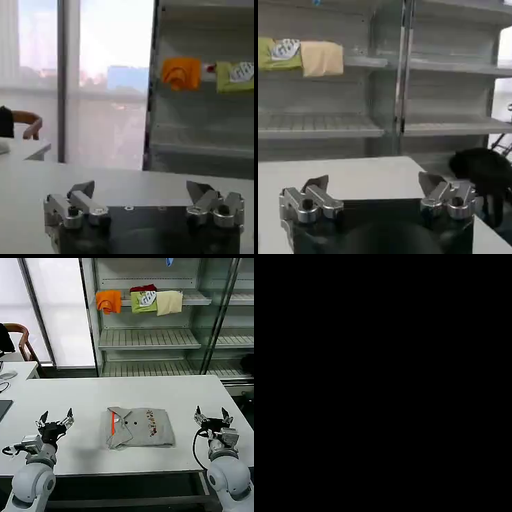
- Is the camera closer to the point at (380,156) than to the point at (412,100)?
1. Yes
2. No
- 1. Yes
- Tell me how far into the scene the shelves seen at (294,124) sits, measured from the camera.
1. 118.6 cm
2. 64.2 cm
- 1. 118.6 cm
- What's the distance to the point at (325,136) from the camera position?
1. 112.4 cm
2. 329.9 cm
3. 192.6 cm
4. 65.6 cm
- 1. 112.4 cm
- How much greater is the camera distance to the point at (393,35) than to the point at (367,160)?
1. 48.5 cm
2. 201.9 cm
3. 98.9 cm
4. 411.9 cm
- 1. 48.5 cm
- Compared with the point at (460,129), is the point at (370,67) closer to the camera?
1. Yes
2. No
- 1. Yes
